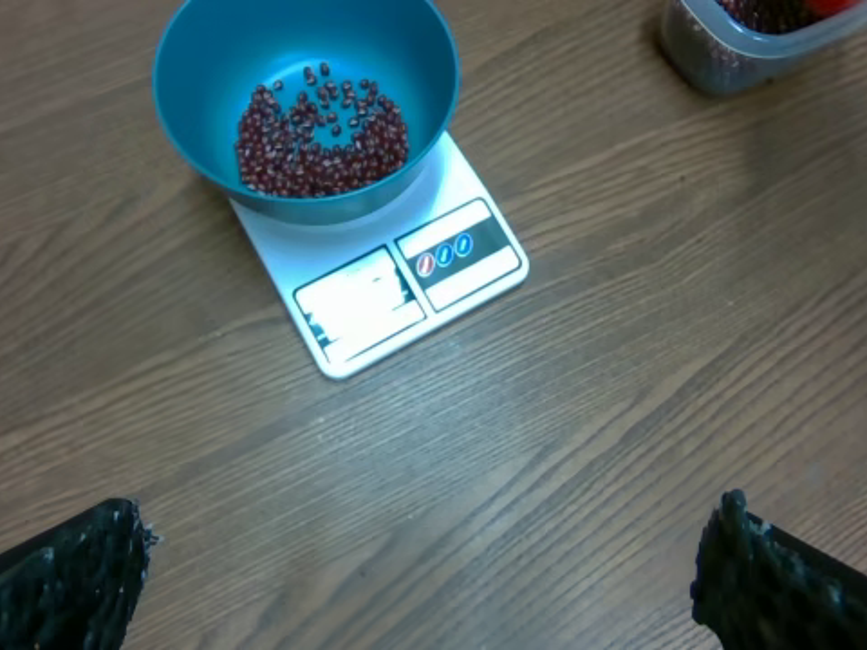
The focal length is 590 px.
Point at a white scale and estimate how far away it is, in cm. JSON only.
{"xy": [380, 277], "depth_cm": 37.4}
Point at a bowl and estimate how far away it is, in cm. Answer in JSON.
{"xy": [239, 44], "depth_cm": 36.7}
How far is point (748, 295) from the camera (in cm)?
40.4
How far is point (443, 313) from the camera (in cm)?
37.5
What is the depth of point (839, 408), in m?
0.38
